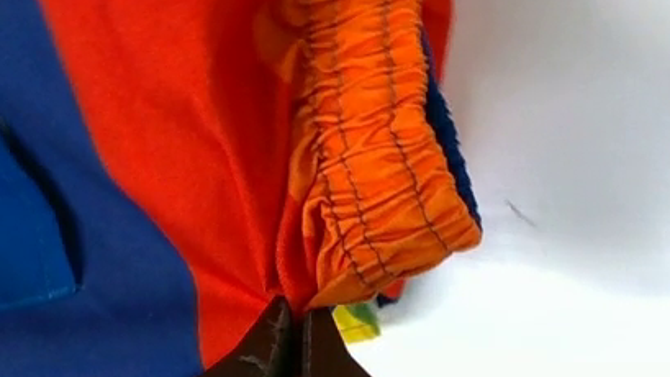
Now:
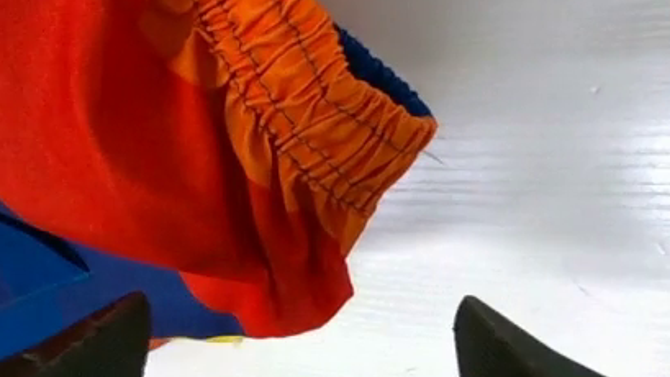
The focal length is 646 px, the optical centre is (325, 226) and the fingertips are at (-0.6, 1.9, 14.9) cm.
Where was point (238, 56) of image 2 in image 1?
[327, 75]
